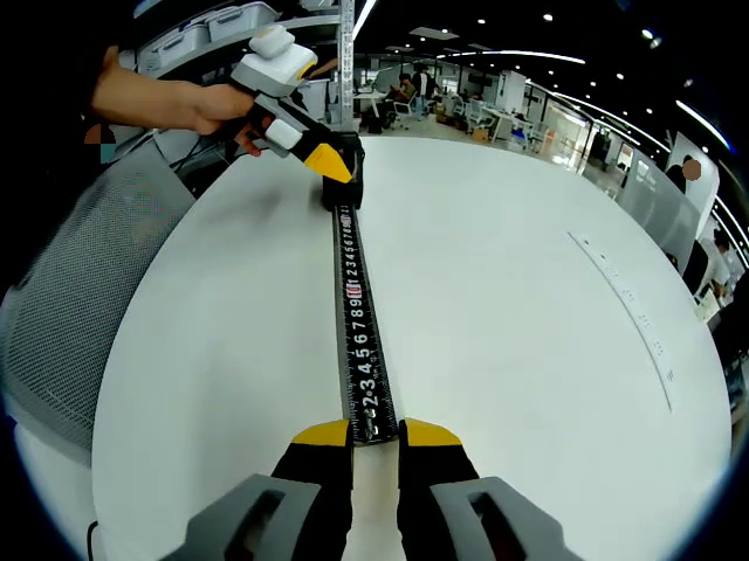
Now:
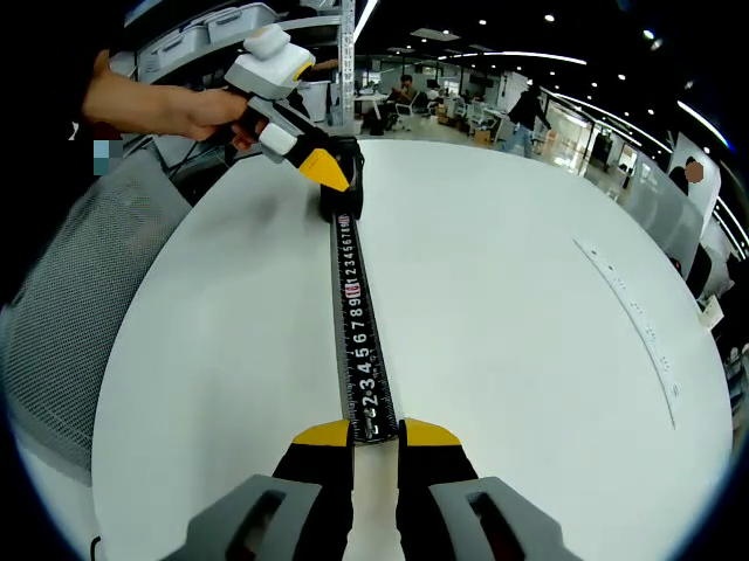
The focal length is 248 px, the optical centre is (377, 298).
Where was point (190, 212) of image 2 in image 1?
[194, 204]
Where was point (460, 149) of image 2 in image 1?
[459, 146]
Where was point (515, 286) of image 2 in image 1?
[512, 277]
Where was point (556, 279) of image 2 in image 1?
[552, 271]
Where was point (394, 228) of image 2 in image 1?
[395, 221]
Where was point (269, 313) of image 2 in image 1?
[274, 300]
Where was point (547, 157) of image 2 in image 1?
[545, 155]
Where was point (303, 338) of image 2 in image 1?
[308, 323]
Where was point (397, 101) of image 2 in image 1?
[395, 99]
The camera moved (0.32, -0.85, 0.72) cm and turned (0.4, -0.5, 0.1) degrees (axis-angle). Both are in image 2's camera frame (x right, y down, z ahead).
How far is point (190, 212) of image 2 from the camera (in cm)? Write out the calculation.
In image 1: (194, 204)
Lens distortion: too large to triangulate
Depth by eye ~ 30.9 cm
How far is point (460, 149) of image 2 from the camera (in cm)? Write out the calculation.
In image 1: (459, 146)
Lens distortion: too large to triangulate
Depth by eye ~ 52.3 cm
